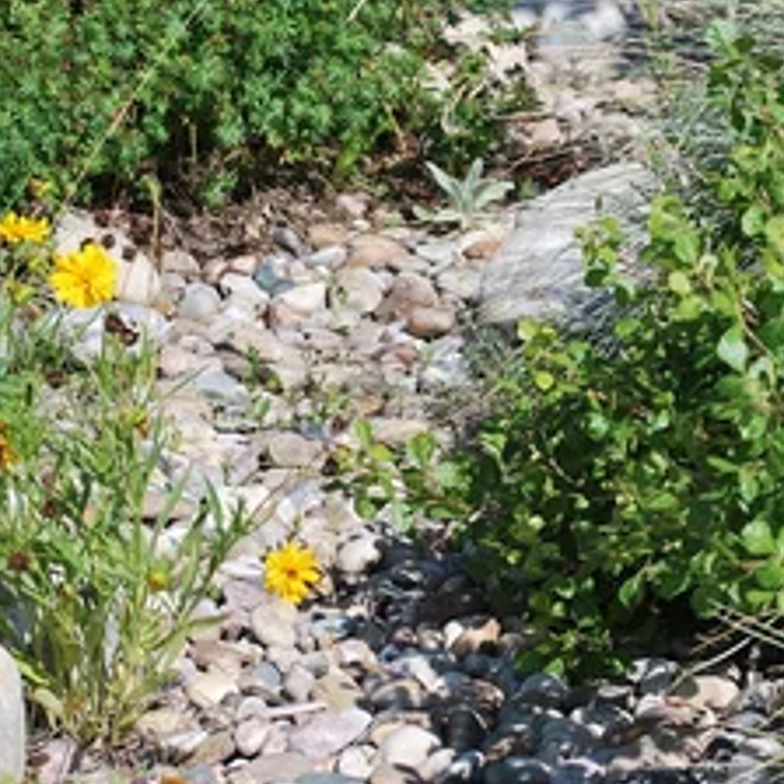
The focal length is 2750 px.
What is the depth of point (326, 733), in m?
3.797
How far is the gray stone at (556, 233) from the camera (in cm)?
471.9
